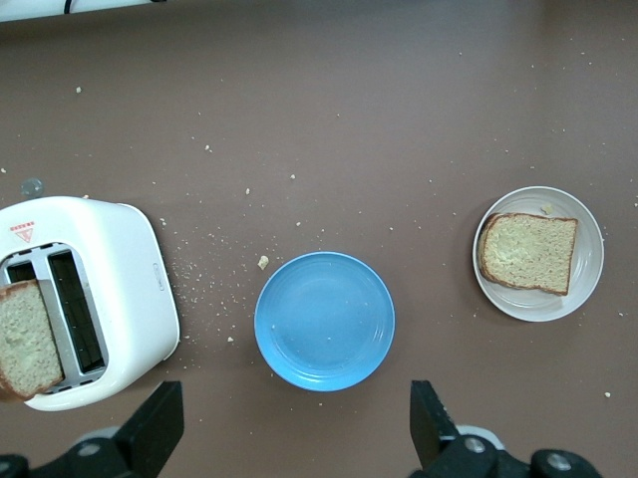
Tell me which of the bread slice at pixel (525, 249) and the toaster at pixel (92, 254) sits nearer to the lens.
the toaster
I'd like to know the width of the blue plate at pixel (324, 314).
approximately 7.7 inches
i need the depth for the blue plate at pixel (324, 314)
approximately 22.1 inches
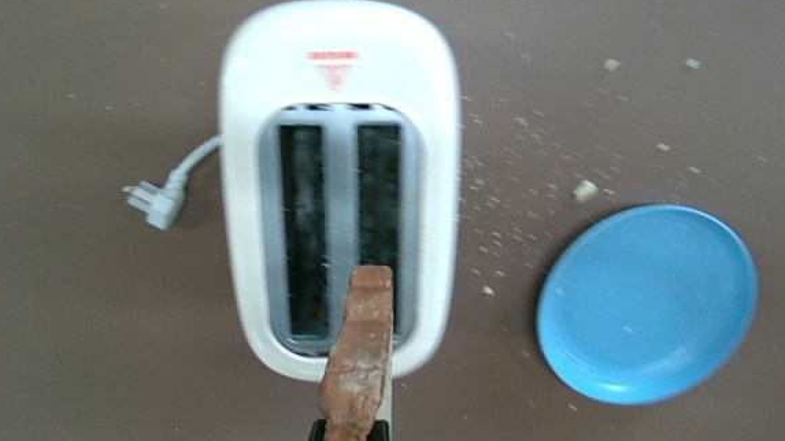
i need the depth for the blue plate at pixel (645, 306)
approximately 19.6 inches
